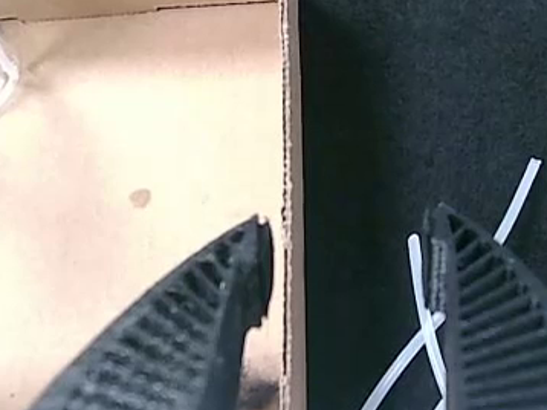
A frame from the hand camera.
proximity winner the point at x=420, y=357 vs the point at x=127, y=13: the point at x=420, y=357
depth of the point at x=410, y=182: 0.209m
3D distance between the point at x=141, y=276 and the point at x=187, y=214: 0.022m
